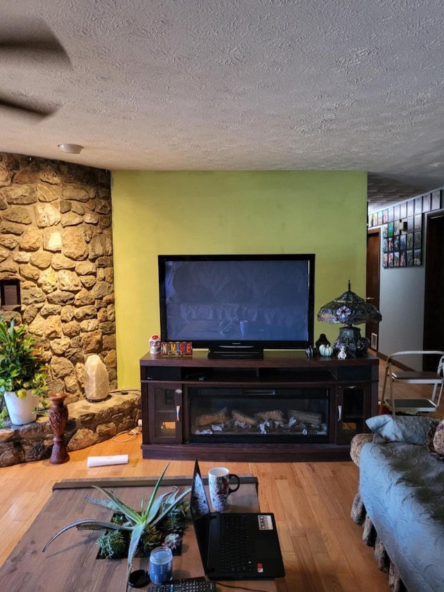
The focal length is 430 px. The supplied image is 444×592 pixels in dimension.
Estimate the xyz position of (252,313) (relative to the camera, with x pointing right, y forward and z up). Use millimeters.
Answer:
(229, 3244, -132)

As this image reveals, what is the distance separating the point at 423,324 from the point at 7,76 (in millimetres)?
4868

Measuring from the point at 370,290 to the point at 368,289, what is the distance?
0.10 metres

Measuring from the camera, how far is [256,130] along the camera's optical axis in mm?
2498

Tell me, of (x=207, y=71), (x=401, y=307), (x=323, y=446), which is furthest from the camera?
(x=401, y=307)

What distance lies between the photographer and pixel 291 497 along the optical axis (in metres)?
2.62

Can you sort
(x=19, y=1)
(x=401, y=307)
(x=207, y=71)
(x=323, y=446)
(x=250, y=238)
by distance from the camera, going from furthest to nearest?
(x=401, y=307)
(x=250, y=238)
(x=323, y=446)
(x=207, y=71)
(x=19, y=1)

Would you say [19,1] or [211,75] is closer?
[19,1]

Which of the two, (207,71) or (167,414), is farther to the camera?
(167,414)

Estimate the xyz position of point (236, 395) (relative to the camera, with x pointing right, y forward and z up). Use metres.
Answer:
(0.10, 3.13, -0.73)

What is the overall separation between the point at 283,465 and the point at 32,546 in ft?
6.33

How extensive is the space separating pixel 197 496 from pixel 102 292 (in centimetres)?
250

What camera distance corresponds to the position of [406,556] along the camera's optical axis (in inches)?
62.7

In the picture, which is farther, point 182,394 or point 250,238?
point 250,238

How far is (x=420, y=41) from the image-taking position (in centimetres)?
148

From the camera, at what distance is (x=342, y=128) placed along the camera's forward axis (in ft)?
8.09

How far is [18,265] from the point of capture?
318cm

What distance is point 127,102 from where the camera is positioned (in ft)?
6.73

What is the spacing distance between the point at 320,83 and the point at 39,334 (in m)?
2.65

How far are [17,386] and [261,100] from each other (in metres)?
2.45

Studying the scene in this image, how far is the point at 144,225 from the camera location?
12.2 feet

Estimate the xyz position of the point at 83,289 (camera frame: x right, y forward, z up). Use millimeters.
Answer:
(-1150, 3551, 58)

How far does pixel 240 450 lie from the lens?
3086 mm
